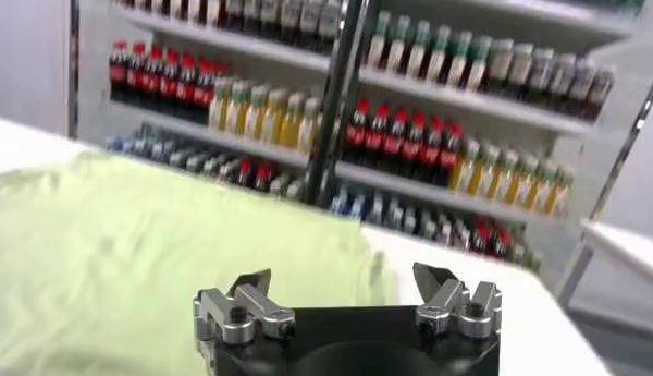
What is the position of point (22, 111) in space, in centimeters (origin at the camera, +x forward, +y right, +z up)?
(232.9, -192.2, 48.0)

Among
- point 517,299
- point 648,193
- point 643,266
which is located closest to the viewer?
point 517,299

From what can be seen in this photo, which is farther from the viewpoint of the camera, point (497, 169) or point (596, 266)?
point (596, 266)

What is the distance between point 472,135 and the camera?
4.349ft

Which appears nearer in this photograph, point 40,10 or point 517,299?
point 517,299

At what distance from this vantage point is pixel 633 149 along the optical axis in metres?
1.84

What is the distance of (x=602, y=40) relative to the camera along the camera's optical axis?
1.18 m

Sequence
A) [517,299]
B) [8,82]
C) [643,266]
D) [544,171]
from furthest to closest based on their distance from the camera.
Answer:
[8,82] > [544,171] > [643,266] > [517,299]

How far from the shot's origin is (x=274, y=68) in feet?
4.49

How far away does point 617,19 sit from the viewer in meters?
1.07

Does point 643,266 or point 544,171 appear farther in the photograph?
point 544,171

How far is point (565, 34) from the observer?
3.922ft

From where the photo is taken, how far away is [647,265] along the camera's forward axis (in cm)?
73.5

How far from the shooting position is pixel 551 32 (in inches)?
47.42

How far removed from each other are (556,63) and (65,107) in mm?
2604

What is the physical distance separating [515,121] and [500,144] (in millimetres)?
94

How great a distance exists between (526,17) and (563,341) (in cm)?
118.9

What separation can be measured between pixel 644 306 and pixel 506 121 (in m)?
1.61

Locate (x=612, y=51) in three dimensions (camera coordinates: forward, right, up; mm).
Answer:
(1230, 994, 473)

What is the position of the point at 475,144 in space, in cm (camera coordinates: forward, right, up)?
(123.1, 51.2, 15.0)

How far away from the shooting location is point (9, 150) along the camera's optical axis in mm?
484

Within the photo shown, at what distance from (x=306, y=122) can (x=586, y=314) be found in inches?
73.63

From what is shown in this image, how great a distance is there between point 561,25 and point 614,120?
41.0 centimetres
